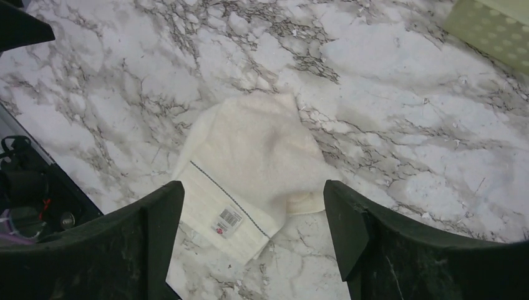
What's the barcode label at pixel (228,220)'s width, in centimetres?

2.9

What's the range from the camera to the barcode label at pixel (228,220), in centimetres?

35.6

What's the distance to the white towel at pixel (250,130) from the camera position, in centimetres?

32.4

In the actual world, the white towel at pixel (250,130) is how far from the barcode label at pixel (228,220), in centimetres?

12.3

